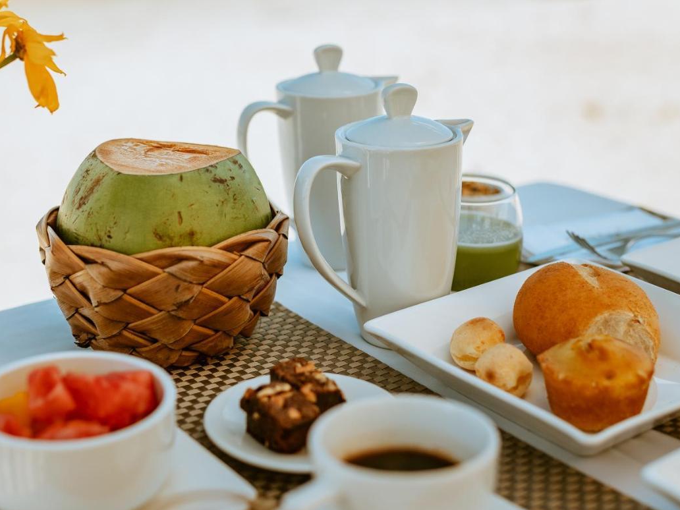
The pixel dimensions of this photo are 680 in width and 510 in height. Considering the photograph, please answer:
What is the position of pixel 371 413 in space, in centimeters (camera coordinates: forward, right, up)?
(57, 2, -10)

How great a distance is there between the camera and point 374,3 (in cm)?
617

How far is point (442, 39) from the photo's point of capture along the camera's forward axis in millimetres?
5215

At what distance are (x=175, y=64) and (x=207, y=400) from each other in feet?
12.9

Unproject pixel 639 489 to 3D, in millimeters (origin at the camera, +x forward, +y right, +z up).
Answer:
(672, 224, -176)

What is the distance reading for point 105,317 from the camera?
0.84 meters

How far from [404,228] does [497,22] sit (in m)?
5.08

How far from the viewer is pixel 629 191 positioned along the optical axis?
3315 mm

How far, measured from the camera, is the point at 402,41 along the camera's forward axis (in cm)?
513

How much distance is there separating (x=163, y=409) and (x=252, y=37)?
465 centimetres

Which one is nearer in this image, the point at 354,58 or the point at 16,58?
the point at 16,58

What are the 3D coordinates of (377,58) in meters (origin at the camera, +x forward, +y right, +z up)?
(4.67, 0.20, 1.02)

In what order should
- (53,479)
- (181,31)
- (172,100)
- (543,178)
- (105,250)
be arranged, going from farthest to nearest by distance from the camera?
(181,31)
(172,100)
(543,178)
(105,250)
(53,479)

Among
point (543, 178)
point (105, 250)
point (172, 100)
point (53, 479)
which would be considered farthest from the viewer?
point (172, 100)

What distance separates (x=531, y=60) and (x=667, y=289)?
410 centimetres

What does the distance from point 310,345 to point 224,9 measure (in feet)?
17.2

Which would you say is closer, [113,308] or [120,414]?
[120,414]

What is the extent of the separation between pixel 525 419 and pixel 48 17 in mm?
5071

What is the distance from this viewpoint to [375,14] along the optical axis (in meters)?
5.79

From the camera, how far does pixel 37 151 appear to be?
337 cm

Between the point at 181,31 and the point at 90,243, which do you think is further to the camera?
the point at 181,31

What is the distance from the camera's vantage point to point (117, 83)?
13.7 ft

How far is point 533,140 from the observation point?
382 centimetres
